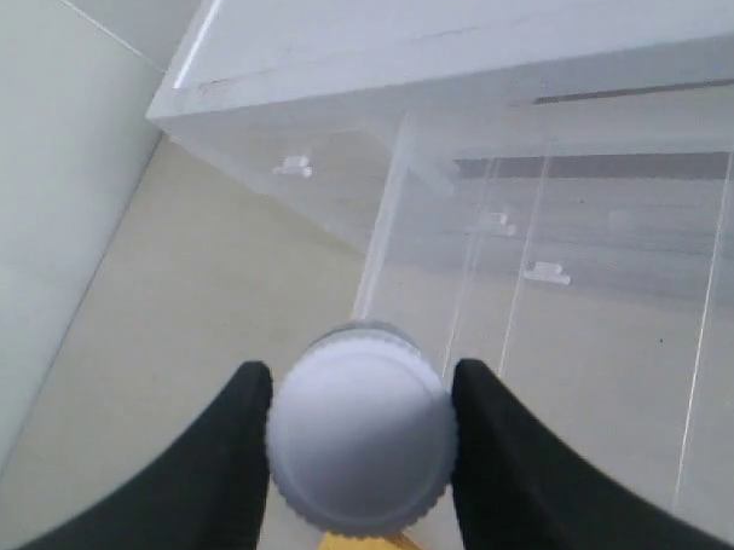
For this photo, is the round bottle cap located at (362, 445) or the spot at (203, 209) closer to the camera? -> The round bottle cap located at (362, 445)
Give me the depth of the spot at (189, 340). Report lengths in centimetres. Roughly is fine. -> 67cm
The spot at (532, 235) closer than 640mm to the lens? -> Yep
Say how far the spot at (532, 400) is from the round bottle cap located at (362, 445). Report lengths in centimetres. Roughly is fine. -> 31cm
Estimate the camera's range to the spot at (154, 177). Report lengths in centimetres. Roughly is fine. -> 91cm
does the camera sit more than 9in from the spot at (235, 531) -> Nope
